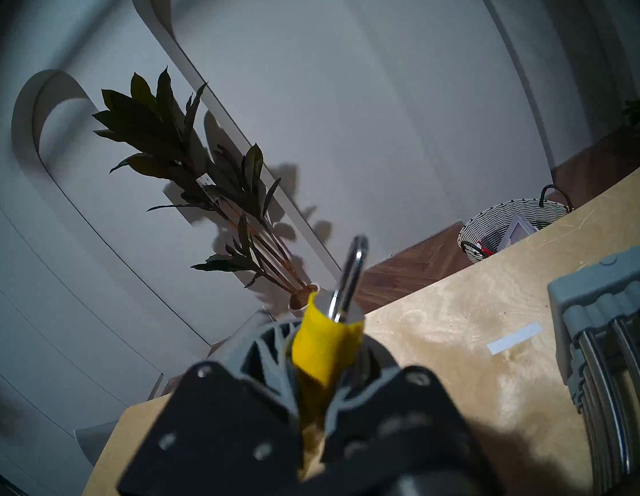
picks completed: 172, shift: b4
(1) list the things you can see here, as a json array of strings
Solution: ["gripper", "yellow object with metal tip", "wooden table", "potted plant", "basket", "white strip", "grey holder with metal rods"]
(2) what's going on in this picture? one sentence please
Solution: a gripper is holding a yellow object with a metal tip over a wooden table, with a leafy plant and a basket on the floor behind it.
(3) Which lies at the greater depth: pixel <329, 278> or pixel <245, 80>?
Solution: pixel <329, 278>
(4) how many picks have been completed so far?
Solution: 172 picks
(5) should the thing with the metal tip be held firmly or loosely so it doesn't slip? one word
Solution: firmly
(6) In terms of distance from the camera, by what margin does pixel <465, 153> exceed the wicker basket at <511, 231>?
Solution: roughly 0.30 m
(7) Is it more than 1.1 m from the camera to pixel <193, 289>?
Solution: yep
